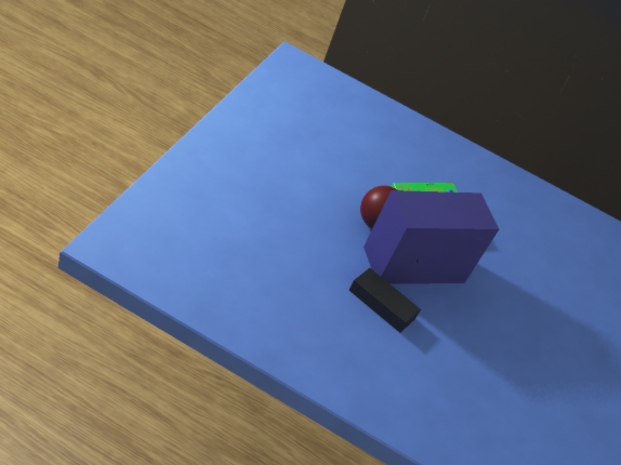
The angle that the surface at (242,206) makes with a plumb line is 90 deg.
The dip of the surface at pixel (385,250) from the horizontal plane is 90 deg.
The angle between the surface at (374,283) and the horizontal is 0 deg.
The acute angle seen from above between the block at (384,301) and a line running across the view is 40 deg.
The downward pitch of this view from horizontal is 43 deg.
